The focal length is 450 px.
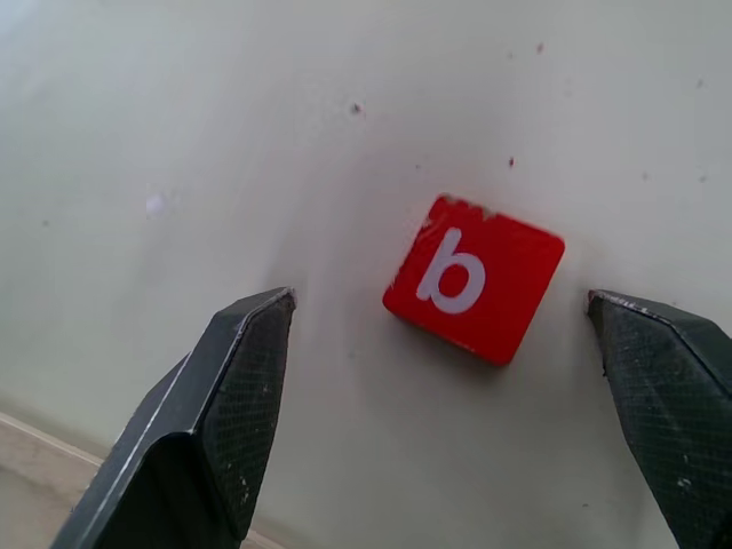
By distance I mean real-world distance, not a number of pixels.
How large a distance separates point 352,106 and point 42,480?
0.410 feet

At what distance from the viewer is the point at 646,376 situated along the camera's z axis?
7.7cm

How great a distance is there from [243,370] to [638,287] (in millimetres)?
88

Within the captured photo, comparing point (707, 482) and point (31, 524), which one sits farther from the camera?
point (31, 524)

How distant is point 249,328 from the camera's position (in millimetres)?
75

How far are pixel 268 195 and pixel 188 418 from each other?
77 millimetres

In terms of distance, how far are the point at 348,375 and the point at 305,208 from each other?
45 millimetres

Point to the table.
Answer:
(173, 114)

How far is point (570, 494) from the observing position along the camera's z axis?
0.284 feet

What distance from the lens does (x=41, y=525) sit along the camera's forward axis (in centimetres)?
10.6

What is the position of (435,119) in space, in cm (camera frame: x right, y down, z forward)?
(2.0, -4.2, 12.1)

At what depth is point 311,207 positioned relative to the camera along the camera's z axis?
0.120 m

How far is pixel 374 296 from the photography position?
0.358ft

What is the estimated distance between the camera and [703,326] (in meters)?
0.071

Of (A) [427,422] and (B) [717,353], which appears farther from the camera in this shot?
(A) [427,422]

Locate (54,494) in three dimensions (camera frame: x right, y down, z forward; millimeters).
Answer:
(-74, 53, 108)

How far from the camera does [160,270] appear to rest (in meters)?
0.122

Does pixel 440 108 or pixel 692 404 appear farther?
pixel 440 108
